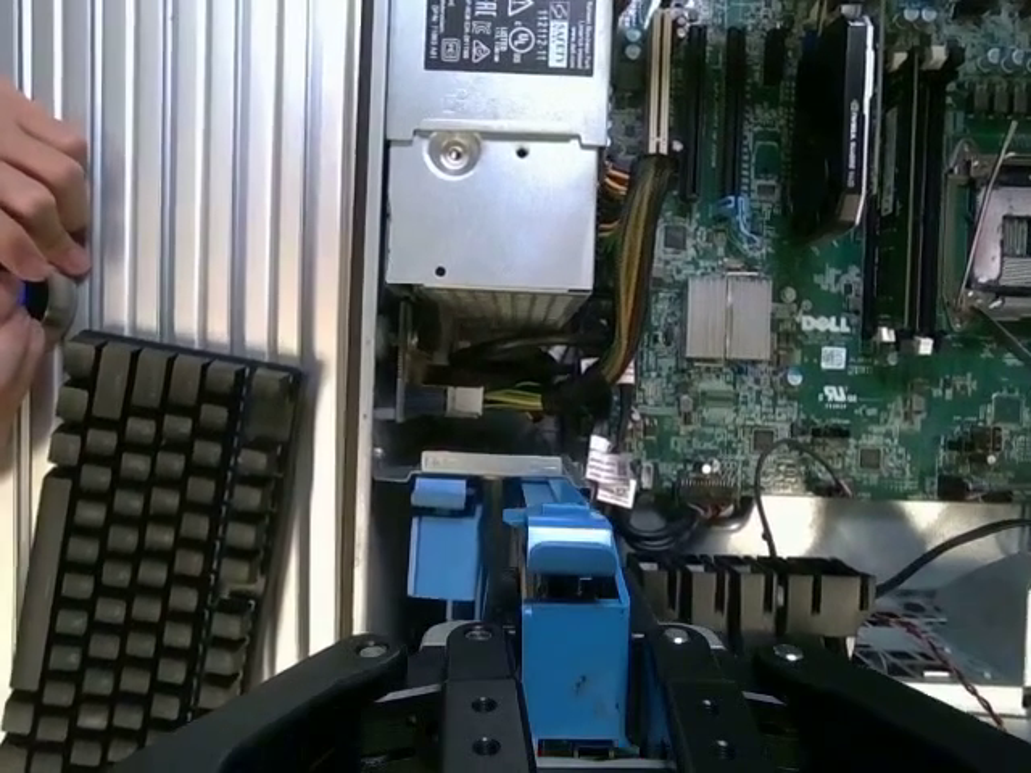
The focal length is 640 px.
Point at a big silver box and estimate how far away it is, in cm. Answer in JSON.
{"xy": [492, 218], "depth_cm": 19.1}
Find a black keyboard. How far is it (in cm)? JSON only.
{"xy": [163, 500], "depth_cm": 32.7}
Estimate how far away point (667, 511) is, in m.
0.34
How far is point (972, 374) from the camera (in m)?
0.34
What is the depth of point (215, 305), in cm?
36.1
